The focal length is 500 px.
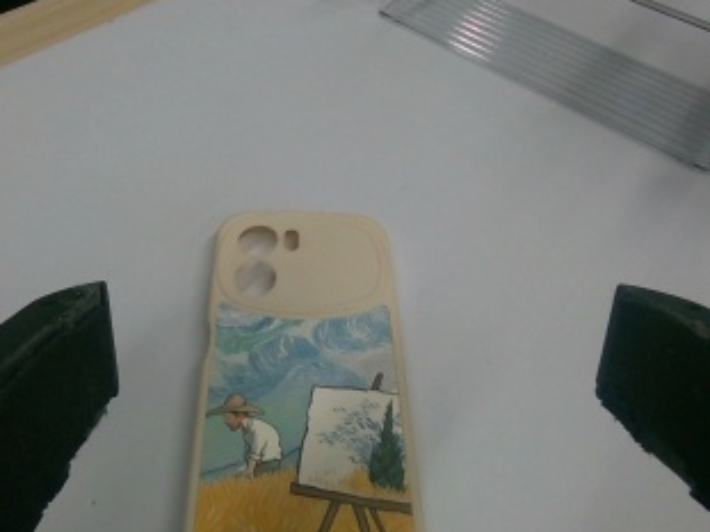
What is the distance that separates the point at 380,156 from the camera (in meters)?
0.294

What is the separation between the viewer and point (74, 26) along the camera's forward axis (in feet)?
1.110

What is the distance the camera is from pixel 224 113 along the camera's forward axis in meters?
0.297

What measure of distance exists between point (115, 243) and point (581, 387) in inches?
8.88

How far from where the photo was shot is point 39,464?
6.3 cm

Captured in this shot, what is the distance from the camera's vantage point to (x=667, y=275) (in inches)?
10.69

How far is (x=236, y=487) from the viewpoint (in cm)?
17.2

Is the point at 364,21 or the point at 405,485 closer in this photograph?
the point at 405,485

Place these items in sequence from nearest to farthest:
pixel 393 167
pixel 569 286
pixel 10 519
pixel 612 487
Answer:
1. pixel 10 519
2. pixel 612 487
3. pixel 569 286
4. pixel 393 167

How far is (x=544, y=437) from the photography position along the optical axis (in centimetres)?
21.1

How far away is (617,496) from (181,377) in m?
0.180

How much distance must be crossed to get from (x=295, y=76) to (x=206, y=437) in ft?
0.788

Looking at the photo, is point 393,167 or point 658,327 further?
point 393,167

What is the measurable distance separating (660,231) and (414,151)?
5.64 inches

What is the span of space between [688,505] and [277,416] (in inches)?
6.48

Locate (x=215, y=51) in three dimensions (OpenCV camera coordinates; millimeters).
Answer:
(-95, -147, 331)

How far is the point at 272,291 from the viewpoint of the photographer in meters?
0.222

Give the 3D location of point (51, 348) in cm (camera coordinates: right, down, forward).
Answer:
(-4.2, 1.2, 6.6)

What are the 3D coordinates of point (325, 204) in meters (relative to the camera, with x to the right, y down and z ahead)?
(-0.016, -0.033, 0.266)

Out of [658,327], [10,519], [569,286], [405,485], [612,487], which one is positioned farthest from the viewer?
[569,286]

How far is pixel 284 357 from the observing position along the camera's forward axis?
20.5cm

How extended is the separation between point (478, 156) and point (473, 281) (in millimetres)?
93

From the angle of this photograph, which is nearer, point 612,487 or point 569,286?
point 612,487
